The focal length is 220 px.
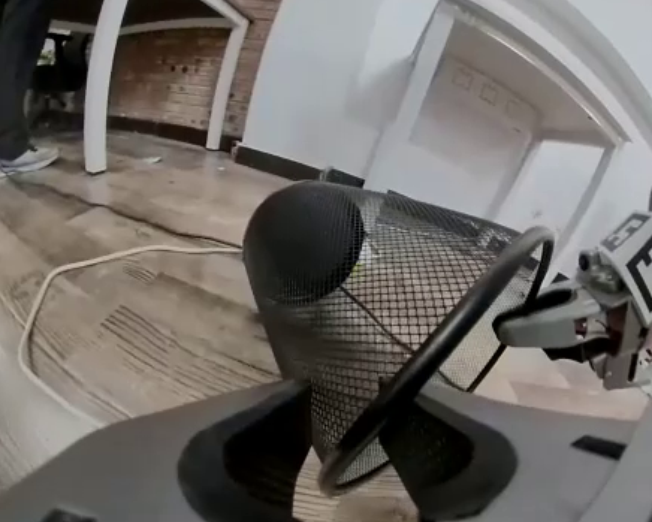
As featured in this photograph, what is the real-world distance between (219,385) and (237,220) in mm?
415

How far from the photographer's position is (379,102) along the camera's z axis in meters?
0.956

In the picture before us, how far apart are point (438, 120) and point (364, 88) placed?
0.401 m

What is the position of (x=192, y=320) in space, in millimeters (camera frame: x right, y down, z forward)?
(-179, 79, 275)

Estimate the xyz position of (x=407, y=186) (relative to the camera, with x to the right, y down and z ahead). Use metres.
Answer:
(0.433, -0.404, 1.129)

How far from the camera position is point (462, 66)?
0.658 m

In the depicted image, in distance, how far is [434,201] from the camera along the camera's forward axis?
1.136 meters

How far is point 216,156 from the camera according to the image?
3.493 ft

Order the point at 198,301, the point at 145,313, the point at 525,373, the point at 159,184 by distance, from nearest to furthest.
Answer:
the point at 145,313 < the point at 198,301 < the point at 525,373 < the point at 159,184

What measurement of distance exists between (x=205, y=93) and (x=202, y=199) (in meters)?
0.996

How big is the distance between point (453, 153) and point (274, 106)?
908 mm

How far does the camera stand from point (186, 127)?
1.163 meters

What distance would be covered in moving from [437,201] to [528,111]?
2.112ft

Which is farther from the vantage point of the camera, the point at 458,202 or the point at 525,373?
the point at 458,202

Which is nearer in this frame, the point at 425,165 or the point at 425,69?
the point at 425,69

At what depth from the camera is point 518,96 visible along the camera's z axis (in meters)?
0.645

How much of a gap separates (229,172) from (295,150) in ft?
1.020

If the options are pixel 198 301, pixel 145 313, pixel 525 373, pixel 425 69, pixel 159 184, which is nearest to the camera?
pixel 145 313

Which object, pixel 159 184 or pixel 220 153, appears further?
pixel 220 153

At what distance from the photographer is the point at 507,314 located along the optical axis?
0.645ft

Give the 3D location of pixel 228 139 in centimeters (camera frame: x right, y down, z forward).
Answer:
(-57.4, -69.8, 117.5)

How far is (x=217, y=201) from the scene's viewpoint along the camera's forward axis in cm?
60.7

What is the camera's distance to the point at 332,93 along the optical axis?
0.833 meters
